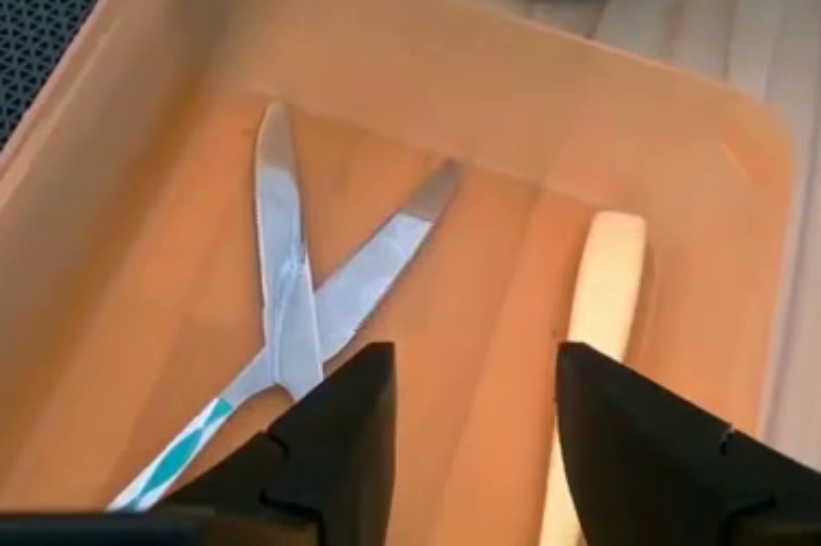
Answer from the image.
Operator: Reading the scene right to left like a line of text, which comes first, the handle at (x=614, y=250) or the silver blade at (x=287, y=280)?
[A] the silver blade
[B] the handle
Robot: [B]
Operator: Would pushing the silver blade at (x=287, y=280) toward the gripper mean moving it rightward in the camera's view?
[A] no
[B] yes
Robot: [B]
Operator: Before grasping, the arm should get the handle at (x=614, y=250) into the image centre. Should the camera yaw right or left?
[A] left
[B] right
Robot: [B]
